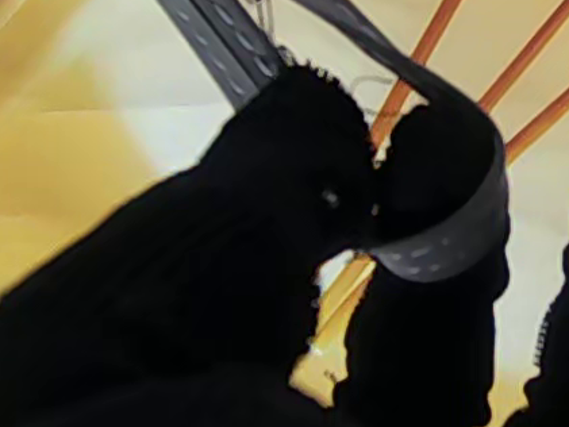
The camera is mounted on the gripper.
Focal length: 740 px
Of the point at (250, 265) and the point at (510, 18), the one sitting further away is the point at (510, 18).
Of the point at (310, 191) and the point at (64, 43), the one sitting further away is the point at (64, 43).
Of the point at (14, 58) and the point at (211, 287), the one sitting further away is the point at (14, 58).
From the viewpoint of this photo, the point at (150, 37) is 0.574 m away.
